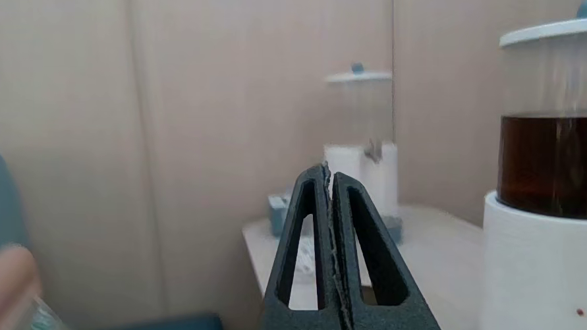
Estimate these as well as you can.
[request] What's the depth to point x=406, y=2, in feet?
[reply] 4.8
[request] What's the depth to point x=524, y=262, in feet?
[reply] 1.6
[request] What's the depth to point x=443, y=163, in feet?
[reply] 5.1
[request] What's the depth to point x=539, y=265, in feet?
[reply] 1.6
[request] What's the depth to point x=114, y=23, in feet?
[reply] 4.2
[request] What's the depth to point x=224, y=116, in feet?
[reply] 4.6
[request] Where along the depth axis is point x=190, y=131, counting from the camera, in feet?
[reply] 4.5
